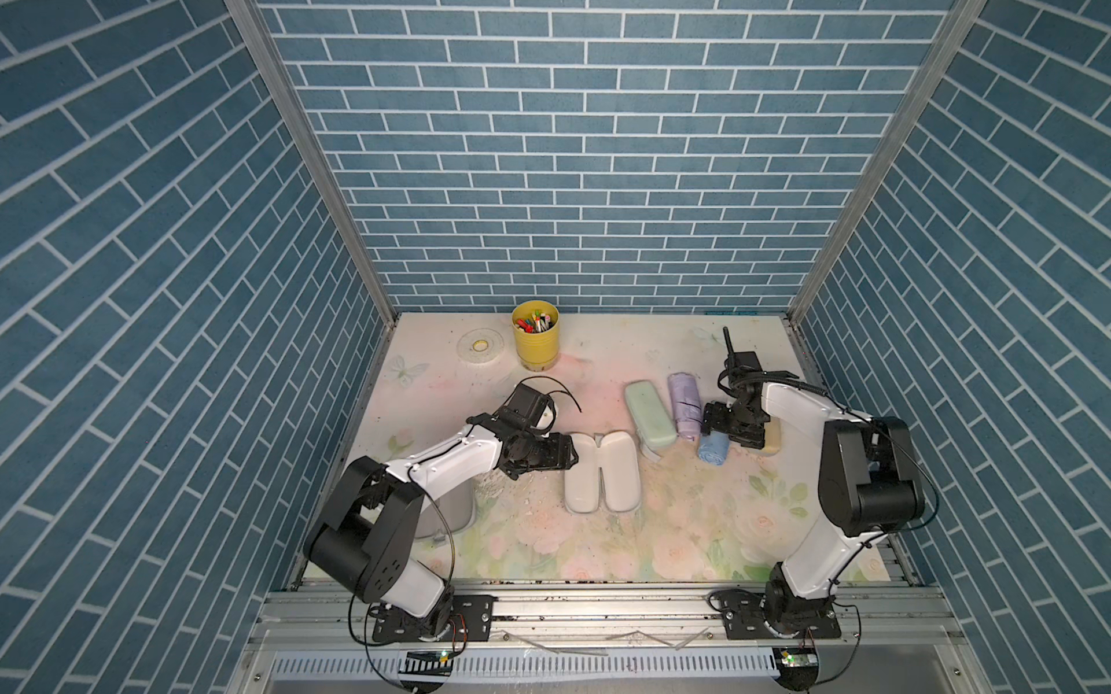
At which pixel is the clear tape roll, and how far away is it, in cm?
(481, 345), 115.8 cm
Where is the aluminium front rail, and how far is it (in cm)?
(534, 617), 76.6 cm
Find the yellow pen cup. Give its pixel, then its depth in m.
(536, 322), 1.015 m
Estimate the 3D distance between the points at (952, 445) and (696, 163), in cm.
72.5
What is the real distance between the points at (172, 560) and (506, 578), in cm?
49.8
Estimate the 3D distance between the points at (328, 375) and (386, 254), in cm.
34.3
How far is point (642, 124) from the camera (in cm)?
85.8
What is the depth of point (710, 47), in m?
0.756
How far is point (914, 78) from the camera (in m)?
0.803
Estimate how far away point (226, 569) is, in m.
0.682
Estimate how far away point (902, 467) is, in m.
0.503
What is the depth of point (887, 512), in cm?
49.3
